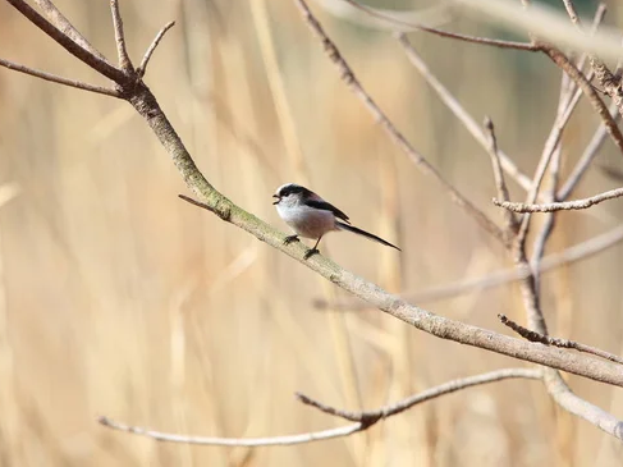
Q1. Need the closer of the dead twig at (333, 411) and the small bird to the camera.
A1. the dead twig

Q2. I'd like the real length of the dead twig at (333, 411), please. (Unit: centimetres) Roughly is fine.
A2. 36 cm

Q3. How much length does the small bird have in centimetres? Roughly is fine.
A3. 14 cm

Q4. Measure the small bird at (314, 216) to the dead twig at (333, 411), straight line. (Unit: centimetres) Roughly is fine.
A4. 33 cm

